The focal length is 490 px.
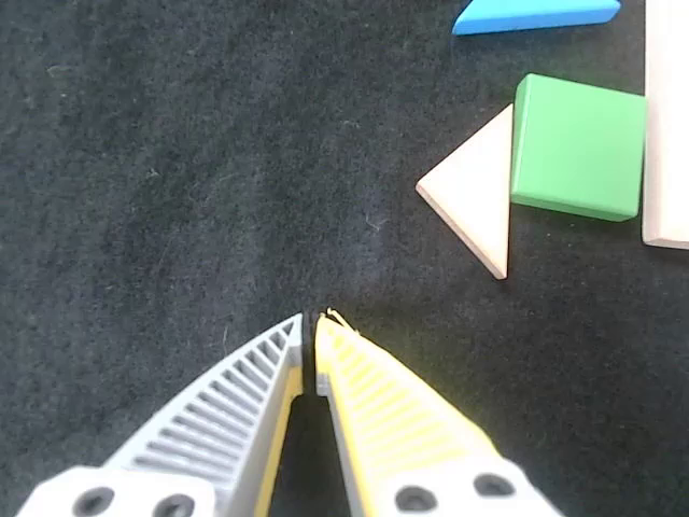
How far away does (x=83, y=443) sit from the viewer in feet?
0.44

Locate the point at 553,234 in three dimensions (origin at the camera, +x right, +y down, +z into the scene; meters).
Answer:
(0.063, -0.005, 0.140)

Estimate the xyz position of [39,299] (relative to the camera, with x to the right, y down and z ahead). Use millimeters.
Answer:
(-81, 13, 137)

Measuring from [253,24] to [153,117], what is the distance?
4.0 cm

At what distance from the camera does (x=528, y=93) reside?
0.14 m

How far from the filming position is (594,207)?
0.14 meters

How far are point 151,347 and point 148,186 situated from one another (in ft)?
0.15

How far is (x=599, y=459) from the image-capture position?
0.14m

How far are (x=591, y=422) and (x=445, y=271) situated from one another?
0.188ft

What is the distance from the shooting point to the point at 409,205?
140mm

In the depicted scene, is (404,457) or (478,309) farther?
(478,309)

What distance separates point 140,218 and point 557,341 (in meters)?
0.12

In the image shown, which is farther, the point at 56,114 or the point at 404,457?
the point at 56,114

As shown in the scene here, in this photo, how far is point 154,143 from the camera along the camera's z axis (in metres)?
0.14

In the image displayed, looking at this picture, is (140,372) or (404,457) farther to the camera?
(140,372)

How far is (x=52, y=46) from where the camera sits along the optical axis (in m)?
0.14

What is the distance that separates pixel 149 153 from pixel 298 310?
0.06 m

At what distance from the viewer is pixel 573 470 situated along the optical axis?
13.4 centimetres

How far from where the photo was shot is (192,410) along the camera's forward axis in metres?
0.09

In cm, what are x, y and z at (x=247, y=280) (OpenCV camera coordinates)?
(-2.4, 0.8, 13.8)

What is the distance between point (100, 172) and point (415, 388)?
0.10 metres
